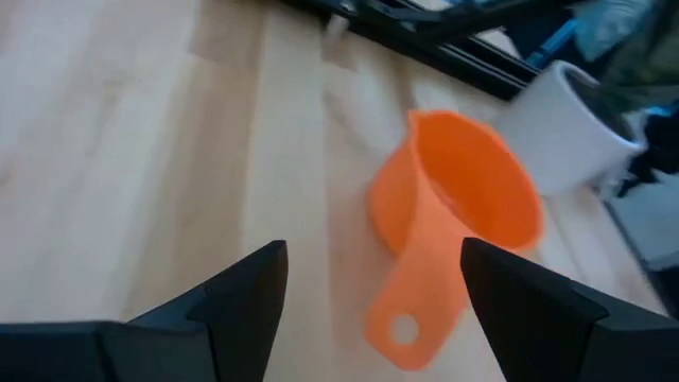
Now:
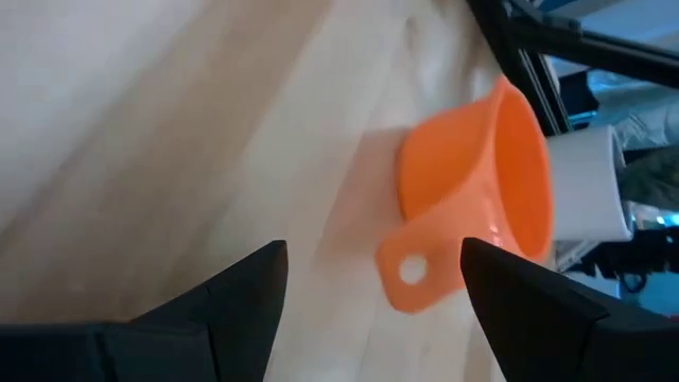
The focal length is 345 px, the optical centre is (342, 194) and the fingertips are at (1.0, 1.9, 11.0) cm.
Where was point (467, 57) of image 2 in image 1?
[397, 82]
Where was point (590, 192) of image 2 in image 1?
[574, 132]
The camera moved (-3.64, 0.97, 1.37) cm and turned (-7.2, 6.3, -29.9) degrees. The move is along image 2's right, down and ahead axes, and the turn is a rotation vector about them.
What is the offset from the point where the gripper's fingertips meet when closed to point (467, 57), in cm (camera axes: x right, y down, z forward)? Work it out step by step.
Same point in image 1: (397, 82)
Lens distortion: small
Without the rotation = (397, 82) rotated by (7.2, -6.3, 29.9) degrees = (422, 71)
Shift in x = 422 - 467 = -45 px
Pixels from centre = 422 - 342 = 80 px
Depth = (focal length * move right - pixels from centre * move ahead) / shift = (345 * (-3.64) - 80 * 1.37) / (-45) = (-1255.8 - 109.6) / (-45) = -1365.4 / (-45) = 30.3 cm
Right of the camera: about 11.1 cm
Down from the camera: about -12.2 cm
From the fingertips = (right, down, depth) - fingertips = (11.1, -12.2, 30.3) - (1.0, 1.9, 11.0) = (10.1, -14.1, 19.3) cm
Would the fingertips close on that exact spot? no
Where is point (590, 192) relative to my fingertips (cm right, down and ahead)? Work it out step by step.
Same point in image 1: (574, 132)
Lens distortion: small
Without the rotation = (574, 132) rotated by (7.2, -6.3, 29.9) degrees = (536, 203)
Shift in x = 536 - 590 = -54 px
Pixels from centre = 536 - 342 = 194 px
Depth = (focal length * move right - pixels from centre * move ahead) / shift = (345 * (-3.64) - 194 * 1.37) / (-54) = (-1255.8 - 265.78) / (-54) = -1521.58 / (-54) = 28.2 cm
Right of the camera: about 20.5 cm
Down from the camera: about -0.1 cm
From the fingertips = (right, down, depth) - fingertips = (20.5, -0.1, 28.2) - (1.0, 1.9, 11.0) = (19.5, -2.0, 17.2) cm
Would the fingertips close on that exact spot? no
